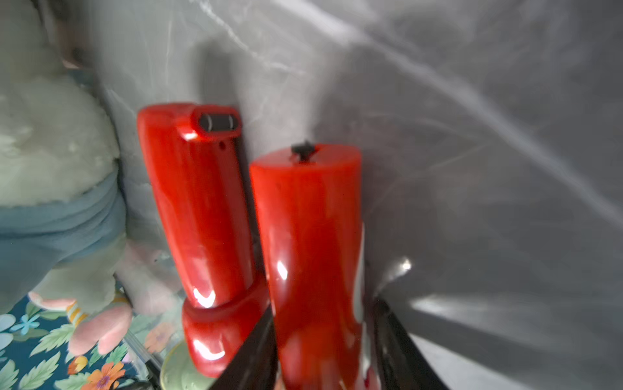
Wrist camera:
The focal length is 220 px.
Tell me how far into the scene the white-rimmed flashlight @ (x=313, y=236) sits, measured from the camera.
a: 3 cm
b: 6 cm
c: 2 cm
b
Tell me how far into the scene the red flashlight @ (x=202, y=209) sits, measured from the camera.
a: 6 cm
b: 9 cm
b
Tell me how far into the scene the spot at pixel (x=377, y=59) sits, measured from the camera.
a: 7 cm
b: 11 cm
a
Tell me how far into the scene the spot at pixel (x=145, y=93) sits, measured from the camera.
a: 9 cm
b: 15 cm
b
